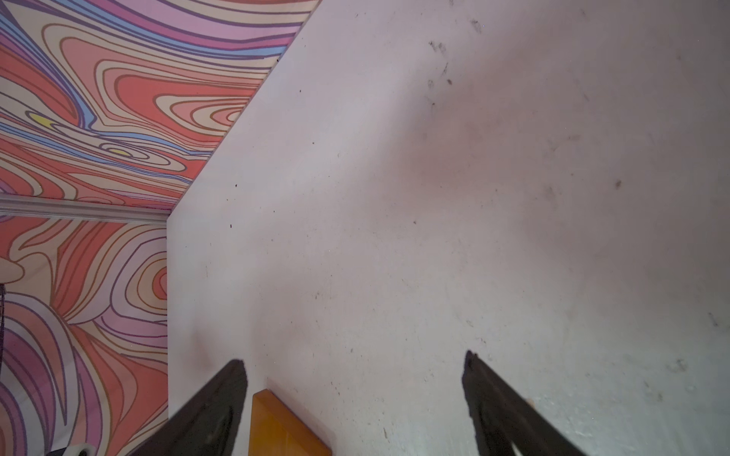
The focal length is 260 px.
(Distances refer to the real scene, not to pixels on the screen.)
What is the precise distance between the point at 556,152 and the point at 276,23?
1.213 ft

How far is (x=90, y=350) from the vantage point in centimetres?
60.9

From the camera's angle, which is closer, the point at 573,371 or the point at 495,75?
the point at 573,371

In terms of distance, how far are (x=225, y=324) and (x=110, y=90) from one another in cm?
38.8

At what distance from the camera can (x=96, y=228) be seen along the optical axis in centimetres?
67.8

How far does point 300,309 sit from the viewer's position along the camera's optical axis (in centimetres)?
28.4

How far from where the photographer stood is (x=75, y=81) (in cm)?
37.6

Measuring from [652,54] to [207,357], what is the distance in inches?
23.77

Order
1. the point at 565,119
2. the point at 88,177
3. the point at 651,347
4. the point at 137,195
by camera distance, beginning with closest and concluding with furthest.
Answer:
the point at 651,347, the point at 565,119, the point at 88,177, the point at 137,195

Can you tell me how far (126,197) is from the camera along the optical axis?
2.214ft

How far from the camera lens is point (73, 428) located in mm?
558

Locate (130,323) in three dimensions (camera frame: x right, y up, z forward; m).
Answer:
(-0.578, -0.236, 0.672)

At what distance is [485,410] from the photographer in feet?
0.26

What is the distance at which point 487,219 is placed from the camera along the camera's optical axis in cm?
15.6

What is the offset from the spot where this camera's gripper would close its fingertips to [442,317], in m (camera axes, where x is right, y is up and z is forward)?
(0.063, -0.006, 0.078)

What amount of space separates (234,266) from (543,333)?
399 mm

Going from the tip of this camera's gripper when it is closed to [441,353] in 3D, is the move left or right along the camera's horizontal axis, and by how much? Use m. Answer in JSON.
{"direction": "right", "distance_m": 0.062}

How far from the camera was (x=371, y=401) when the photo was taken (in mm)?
210

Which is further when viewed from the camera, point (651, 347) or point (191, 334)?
point (191, 334)

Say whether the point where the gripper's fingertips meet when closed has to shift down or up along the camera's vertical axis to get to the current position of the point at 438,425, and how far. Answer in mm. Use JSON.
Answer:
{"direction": "down", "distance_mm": 73}

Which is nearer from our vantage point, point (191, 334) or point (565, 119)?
point (565, 119)

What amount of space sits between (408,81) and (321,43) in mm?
143

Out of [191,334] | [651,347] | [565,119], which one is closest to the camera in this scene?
[651,347]

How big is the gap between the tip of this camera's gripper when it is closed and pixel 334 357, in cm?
16.3

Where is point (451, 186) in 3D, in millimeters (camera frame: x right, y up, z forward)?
(69, 27, 175)

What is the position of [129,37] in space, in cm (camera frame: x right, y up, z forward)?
(-28.7, 23.4, 33.4)

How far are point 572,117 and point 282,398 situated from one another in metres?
0.35
